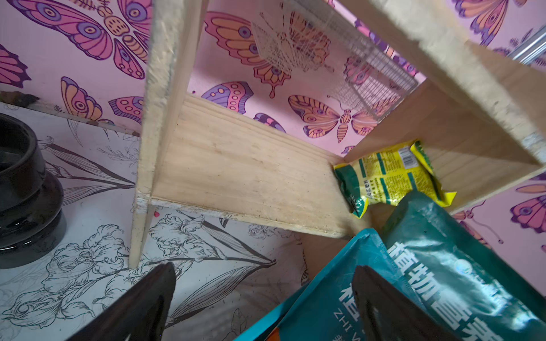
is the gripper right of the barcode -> Nope.
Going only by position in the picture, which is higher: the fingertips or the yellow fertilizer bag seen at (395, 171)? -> The yellow fertilizer bag seen at (395, 171).
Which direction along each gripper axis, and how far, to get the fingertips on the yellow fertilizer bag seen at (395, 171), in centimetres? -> 21.7 centimeters right, then 6.0 centimeters down, then 21.6 centimeters forward.
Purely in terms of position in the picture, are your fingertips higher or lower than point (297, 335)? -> Higher.
